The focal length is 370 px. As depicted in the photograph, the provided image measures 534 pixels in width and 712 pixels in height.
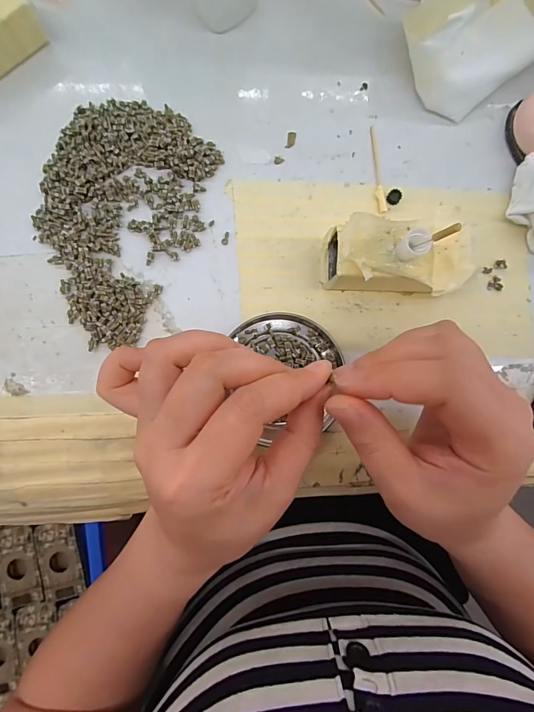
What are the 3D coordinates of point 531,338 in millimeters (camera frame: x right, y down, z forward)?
(176, -12, 248)

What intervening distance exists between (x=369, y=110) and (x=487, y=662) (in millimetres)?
332

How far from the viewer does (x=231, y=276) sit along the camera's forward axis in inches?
9.29

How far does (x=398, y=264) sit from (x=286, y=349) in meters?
0.080

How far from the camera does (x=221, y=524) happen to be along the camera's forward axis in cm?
15.1

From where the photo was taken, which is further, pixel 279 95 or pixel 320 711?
pixel 279 95

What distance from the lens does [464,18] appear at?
8.65 inches

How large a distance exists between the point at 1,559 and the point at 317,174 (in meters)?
0.570

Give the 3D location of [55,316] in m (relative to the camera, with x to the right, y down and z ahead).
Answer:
(-0.129, -0.024, 0.227)

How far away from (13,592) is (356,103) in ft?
2.074

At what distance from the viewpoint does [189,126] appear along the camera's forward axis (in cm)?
23.9

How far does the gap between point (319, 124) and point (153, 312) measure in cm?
16.6

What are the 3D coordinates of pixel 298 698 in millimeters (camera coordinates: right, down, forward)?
(16, 168, 183)

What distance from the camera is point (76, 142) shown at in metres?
0.227

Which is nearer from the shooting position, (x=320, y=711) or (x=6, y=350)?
(x=320, y=711)

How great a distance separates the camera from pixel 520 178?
24.4 cm

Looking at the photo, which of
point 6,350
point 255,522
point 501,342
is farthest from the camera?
point 501,342

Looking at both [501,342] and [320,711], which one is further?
[501,342]

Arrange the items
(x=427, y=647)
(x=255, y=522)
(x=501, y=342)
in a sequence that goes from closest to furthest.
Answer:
(x=255, y=522) → (x=427, y=647) → (x=501, y=342)

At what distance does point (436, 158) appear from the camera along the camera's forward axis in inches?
9.88

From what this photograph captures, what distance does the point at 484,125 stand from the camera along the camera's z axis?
0.256m

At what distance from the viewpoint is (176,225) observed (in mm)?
233

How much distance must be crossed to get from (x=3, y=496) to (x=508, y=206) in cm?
36.2
